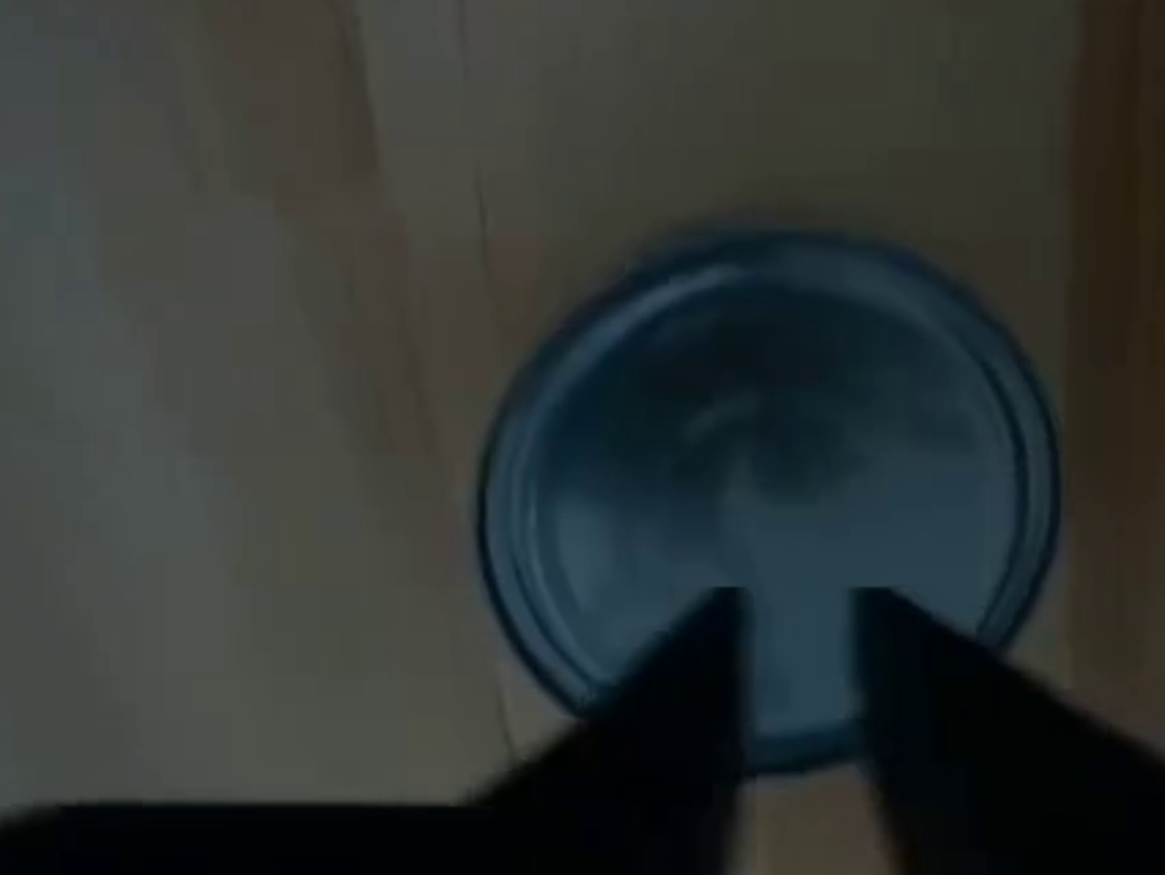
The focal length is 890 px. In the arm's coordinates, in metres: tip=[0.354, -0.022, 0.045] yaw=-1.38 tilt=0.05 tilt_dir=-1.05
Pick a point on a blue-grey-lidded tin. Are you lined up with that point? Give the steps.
Blue-grey-lidded tin: pixel (771, 495)
Going straight down, the gripper lands at: (770, 515)
Gap right in the picture ≈ 0.000 m
Gap up in the picture ≈ 0.003 m
Picture right, in the arm's axes = (cos(yaw), sin(yaw)) = (cos(-1.38), sin(-1.38)) = (0.190, -0.982)
Picture up, in the arm's axes = (-sin(yaw), cos(yaw)) = (0.982, 0.190)
Move = gap right · picture right + gap up · picture up = 0.000 · (0.190, -0.982) + 0.003 · (0.982, 0.190) = (0.003, 0.001) m
Goal = tip + move = (0.354, -0.022) + (0.003, 0.001) = (0.357, -0.021) m
Distance to move = √(0.003² + 0.001²) = 0.003 m
Lined up (within 0.02 m)? 0.003 < 0.02, so yes
